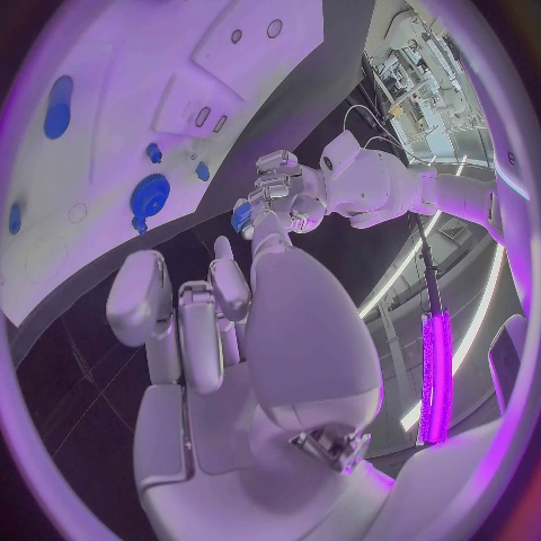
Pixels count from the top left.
<question>How far does the camera sit from the spot at pixel column 169, row 224?</question>
<answer>28.7 cm</answer>
<question>Check whether the distance from the camera to the spot at pixel column 174, row 143 exceeds 7 cm.</question>
<answer>Yes</answer>
<question>What's the camera depth reading for the spot at pixel column 182, row 120?</question>
<answer>11.9 cm</answer>
<question>From the camera's viewpoint, is the spot at pixel column 371, row 286 closer in than the spot at pixel column 244, row 124?</question>
<answer>No</answer>
<question>How far away does the spot at pixel column 141, row 182 sit from the point where this was shot?</question>
<answer>14.1 cm</answer>
